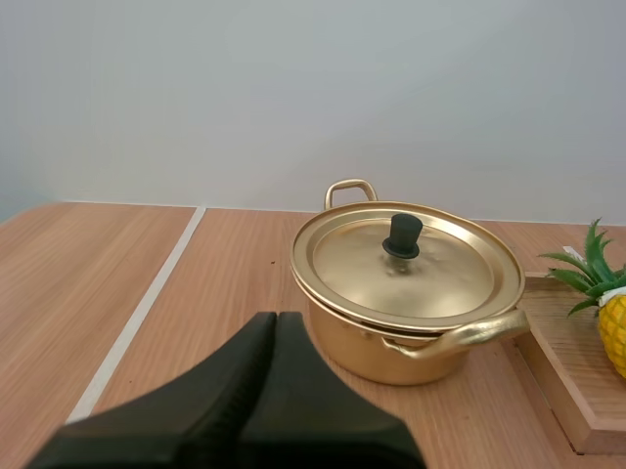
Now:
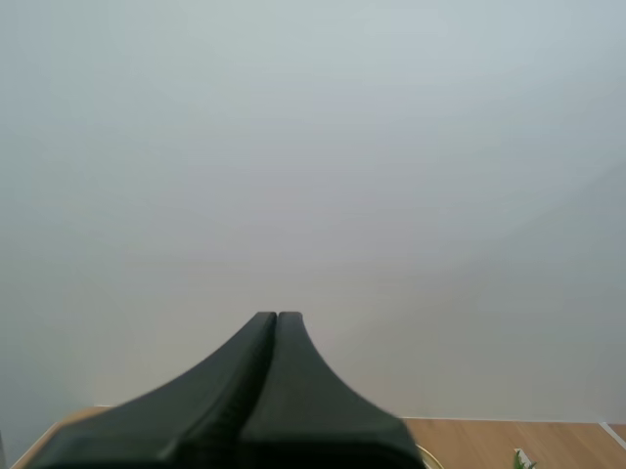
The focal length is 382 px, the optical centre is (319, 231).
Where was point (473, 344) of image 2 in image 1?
[533, 123]
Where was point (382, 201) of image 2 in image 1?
out of view
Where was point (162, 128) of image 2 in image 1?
out of view
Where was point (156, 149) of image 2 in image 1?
out of view
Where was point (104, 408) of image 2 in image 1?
[76, 203]
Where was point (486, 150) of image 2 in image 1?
out of view
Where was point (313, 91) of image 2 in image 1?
out of view
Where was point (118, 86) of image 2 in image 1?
out of view
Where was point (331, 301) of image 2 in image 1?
[350, 55]
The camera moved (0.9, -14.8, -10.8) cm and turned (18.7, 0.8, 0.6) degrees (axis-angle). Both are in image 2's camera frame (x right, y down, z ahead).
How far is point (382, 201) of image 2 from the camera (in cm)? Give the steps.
Match in image 1: out of view, so can't triangulate
Estimated depth ≈ 51.2 cm
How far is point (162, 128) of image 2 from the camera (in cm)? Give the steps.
Match in image 1: out of view, so can't triangulate
Estimated depth ≈ 48.2 cm
